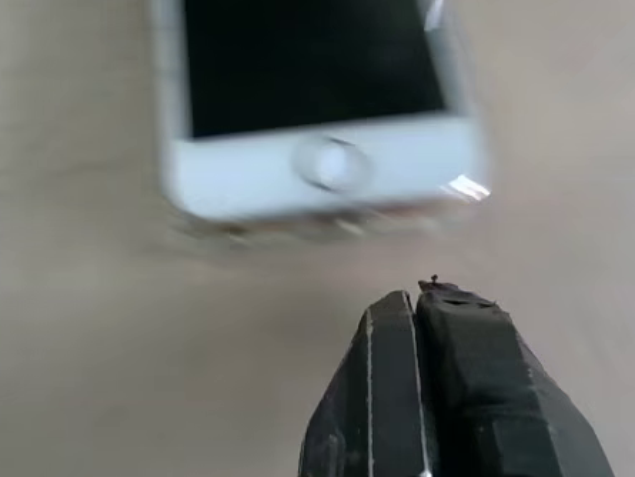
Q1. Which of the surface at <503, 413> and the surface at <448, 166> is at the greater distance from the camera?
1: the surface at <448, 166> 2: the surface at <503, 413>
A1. 1

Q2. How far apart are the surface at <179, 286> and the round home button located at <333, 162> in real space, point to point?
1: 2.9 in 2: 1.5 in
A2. 2

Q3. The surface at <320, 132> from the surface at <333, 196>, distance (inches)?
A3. 0.5 in

